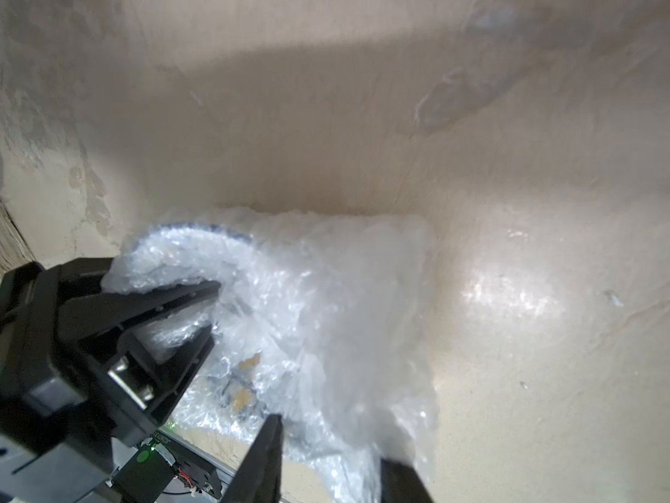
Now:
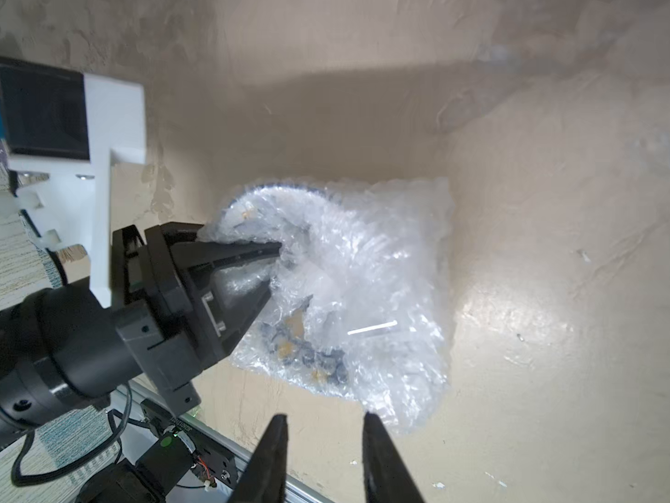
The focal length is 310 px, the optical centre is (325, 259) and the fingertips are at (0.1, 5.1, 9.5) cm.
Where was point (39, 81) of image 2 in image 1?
out of view
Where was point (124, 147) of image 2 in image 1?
out of view
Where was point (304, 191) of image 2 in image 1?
[224, 236]
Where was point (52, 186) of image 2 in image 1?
out of view
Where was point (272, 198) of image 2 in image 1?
[188, 241]
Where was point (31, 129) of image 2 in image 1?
out of view
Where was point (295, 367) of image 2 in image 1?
[252, 424]
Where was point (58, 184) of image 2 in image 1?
out of view
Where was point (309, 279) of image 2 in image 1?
[254, 333]
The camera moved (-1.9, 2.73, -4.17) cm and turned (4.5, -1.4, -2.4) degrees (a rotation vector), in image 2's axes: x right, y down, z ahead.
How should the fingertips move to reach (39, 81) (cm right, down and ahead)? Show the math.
Same point in image 1: out of view, so can't triangulate
Estimated depth: about 10.9 cm
Right of the camera: about -10.1 cm
Down from the camera: about -5.8 cm
From the fingertips = (right, down, depth) - fingertips = (-10.1, -5.8, 10.9) - (0.1, 5.1, 9.5) = (-10.2, -10.9, 1.4) cm
Between the fingers? no
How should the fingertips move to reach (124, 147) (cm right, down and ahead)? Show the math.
Same point in image 1: out of view, so can't triangulate
Estimated depth: about 12.5 cm
Right of the camera: about -8.1 cm
Down from the camera: about -4.2 cm
From the fingertips = (right, down, depth) - fingertips = (-8.1, -4.2, 12.5) - (0.1, 5.1, 9.5) = (-8.2, -9.3, 3.0) cm
Between the fingers? no
